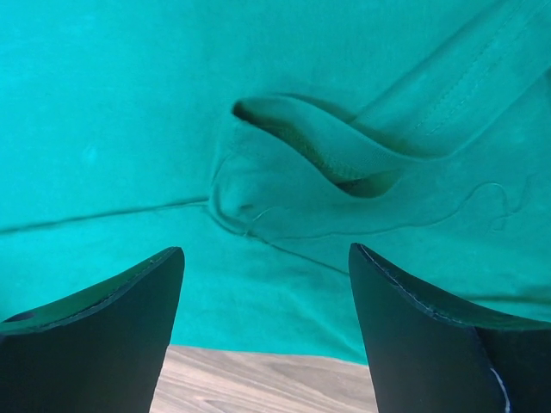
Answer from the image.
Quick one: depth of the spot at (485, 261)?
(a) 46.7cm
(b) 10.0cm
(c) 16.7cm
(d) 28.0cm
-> (c) 16.7cm
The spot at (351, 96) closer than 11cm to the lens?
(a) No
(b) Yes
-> (a) No
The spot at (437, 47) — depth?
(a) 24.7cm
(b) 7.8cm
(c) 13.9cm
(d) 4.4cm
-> (c) 13.9cm
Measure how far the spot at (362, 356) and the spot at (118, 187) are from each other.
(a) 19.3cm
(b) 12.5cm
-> (a) 19.3cm
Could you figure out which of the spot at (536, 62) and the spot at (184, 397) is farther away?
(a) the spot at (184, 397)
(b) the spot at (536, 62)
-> (a) the spot at (184, 397)
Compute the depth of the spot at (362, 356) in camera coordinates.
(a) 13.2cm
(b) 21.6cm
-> (b) 21.6cm
